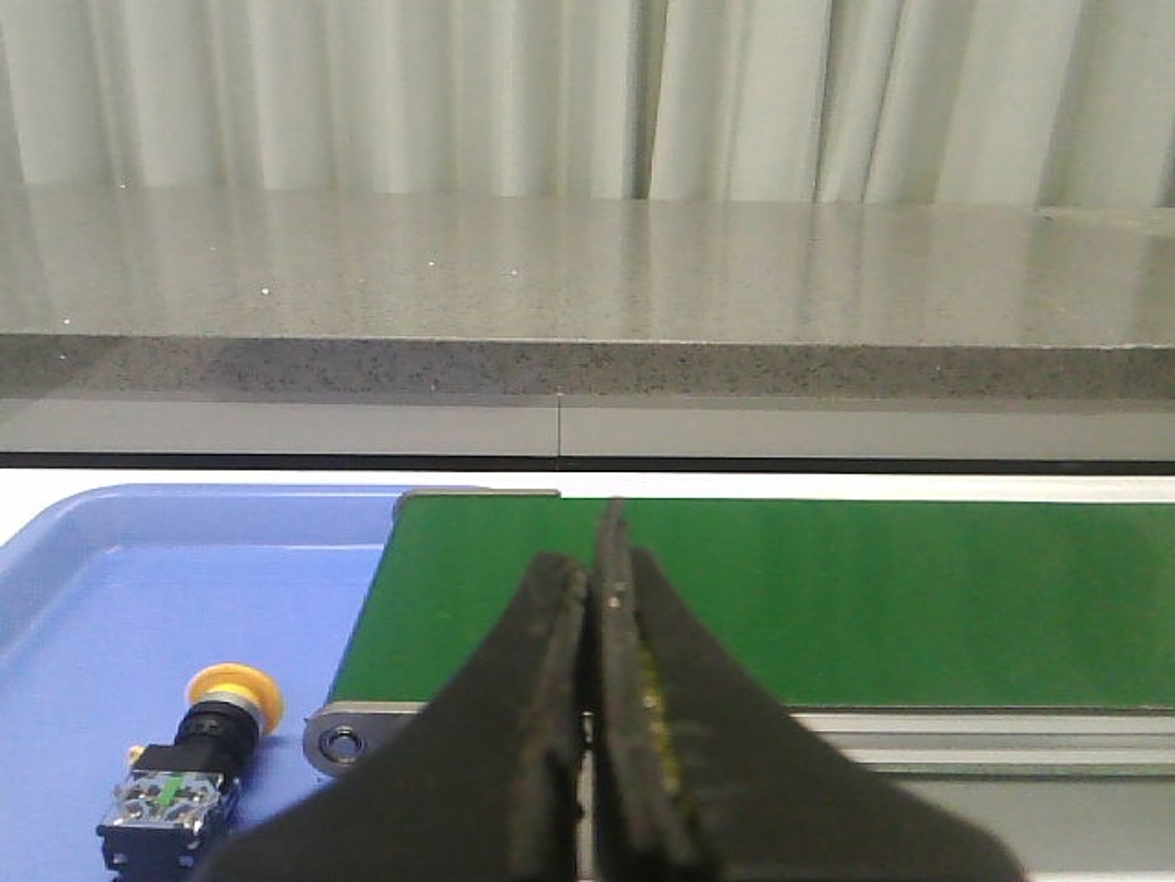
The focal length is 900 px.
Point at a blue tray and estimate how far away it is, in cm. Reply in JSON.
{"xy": [111, 552], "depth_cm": 50.8}
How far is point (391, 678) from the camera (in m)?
0.317
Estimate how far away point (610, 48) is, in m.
1.067
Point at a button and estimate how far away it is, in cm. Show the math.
Pixel: (190, 770)
Opposite edges: (130, 749), (237, 798)
Span in pixels = √((237 - 130)² + (798 - 749)²) = 118 px
Physical span ≈ 4.3 cm
Depth = focal length · physical span / span in pixels = 900 · 4.3 / 118 = 32.8 cm
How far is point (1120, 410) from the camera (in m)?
0.611
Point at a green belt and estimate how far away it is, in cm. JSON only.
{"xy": [827, 590], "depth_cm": 37.1}
